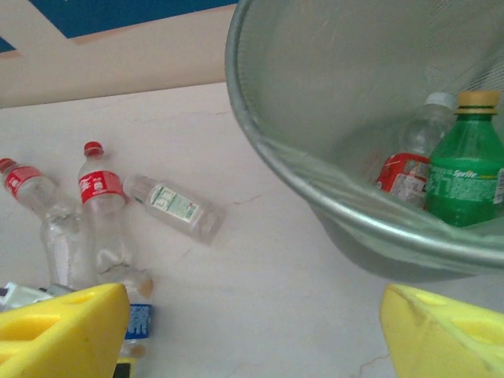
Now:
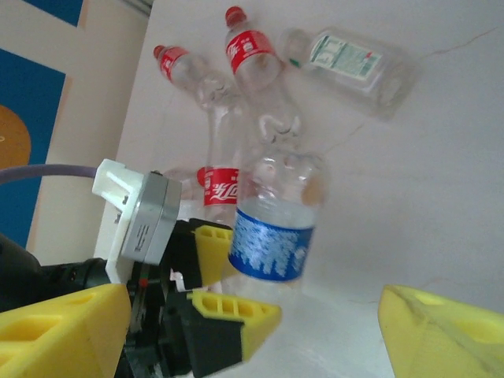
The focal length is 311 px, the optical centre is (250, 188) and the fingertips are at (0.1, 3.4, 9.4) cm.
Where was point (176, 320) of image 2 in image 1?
out of view
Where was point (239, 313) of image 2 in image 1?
out of view
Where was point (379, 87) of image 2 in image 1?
[200, 224]
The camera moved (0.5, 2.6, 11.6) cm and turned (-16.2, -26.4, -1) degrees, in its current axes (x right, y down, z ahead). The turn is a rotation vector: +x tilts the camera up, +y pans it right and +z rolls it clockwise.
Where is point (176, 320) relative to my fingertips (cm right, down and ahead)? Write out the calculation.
Same point in image 1: out of view, so can't triangulate
Depth ≈ 18.1 cm
Right of the camera ≈ -4.4 cm
Down from the camera ≈ 7.8 cm
From the fingertips = (right, down, depth) - fingertips = (-4.4, 7.8, 18.1) - (0.1, 3.4, 9.4) = (-4.5, 4.4, 8.7) cm
If I closed now, would that point be between the fingertips? no
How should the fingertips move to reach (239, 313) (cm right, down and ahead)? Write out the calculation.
Same point in image 1: out of view, so can't triangulate
Depth ≈ 20.0 cm
Right of the camera = (x - centre x) · depth / focal length = (239 - 250) · 20.0 / 311 = -0.7 cm
Down from the camera = (y - centre y) · depth / focal length = (313 - 188) · 20.0 / 311 = 8.0 cm
From the fingertips = (right, down, depth) - fingertips = (-0.7, 8.0, 20.0) - (0.1, 3.4, 9.4) = (-0.8, 4.6, 10.6) cm
If I closed now, would that point be between the fingertips? no
